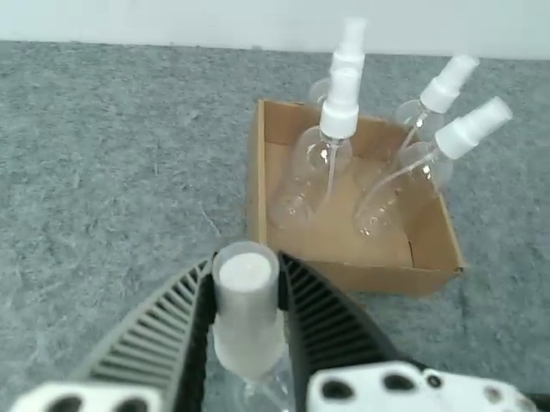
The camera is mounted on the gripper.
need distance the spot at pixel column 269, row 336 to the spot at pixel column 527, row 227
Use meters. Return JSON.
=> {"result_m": 0.355}
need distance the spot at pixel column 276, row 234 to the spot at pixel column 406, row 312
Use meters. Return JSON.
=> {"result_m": 0.118}
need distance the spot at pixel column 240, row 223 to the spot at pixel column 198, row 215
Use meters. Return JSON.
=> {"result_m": 0.035}
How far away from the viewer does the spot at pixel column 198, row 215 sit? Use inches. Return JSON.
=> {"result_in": 12.3}
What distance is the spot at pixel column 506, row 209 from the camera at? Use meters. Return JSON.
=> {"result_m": 0.391}
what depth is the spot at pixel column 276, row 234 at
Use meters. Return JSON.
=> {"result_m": 0.319}
